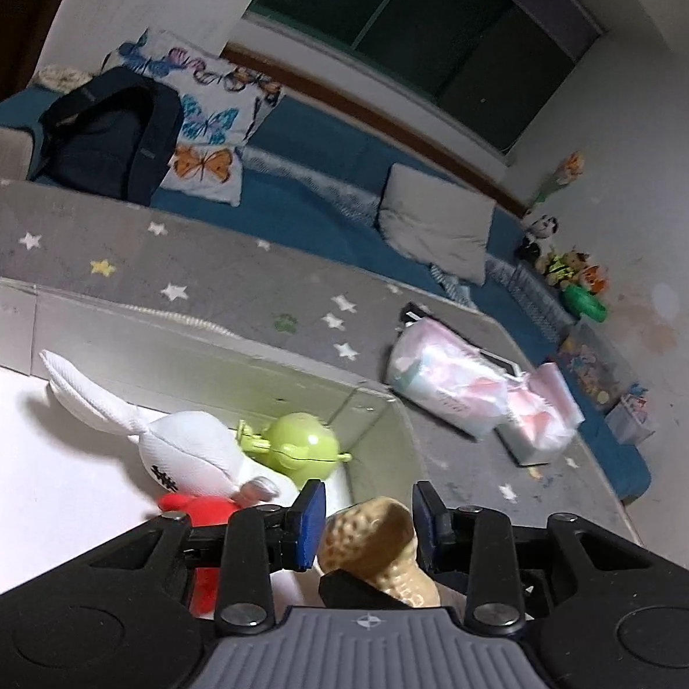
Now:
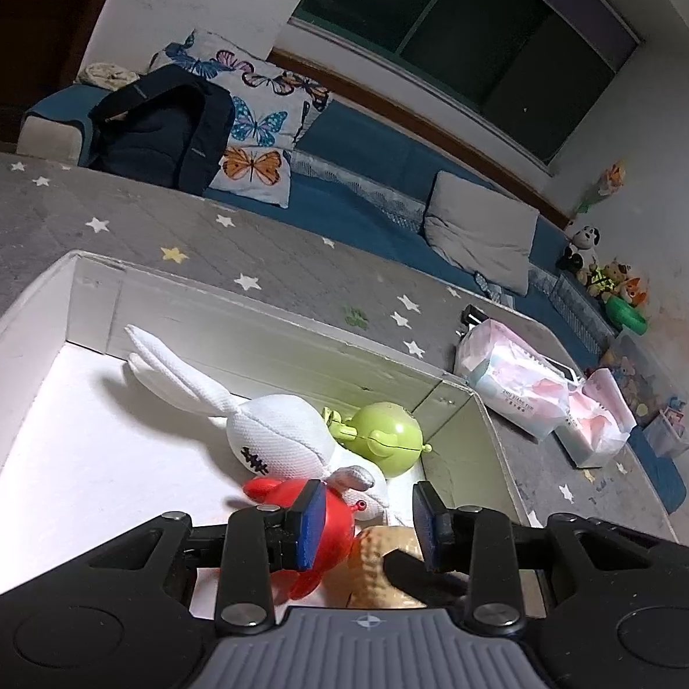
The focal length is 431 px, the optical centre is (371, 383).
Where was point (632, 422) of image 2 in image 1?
[578, 417]
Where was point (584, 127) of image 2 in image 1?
[542, 117]
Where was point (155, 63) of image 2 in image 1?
[107, 63]
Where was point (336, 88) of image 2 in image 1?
[290, 83]
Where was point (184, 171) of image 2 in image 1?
[133, 173]
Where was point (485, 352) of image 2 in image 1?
[417, 353]
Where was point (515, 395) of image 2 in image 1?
[450, 395]
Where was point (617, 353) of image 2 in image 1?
[576, 341]
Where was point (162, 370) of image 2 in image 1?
[72, 394]
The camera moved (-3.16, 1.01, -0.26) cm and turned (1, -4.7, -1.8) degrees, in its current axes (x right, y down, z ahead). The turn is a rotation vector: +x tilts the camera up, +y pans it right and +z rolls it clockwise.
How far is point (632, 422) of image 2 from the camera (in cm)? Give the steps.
Same point in image 1: (578, 417)
Lens distortion: too large to triangulate
Depth by eye ≈ 43.7 cm
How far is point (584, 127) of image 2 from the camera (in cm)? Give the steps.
Same point in image 1: (542, 117)
Lens distortion: too large to triangulate
Depth by eye ≈ 223.1 cm
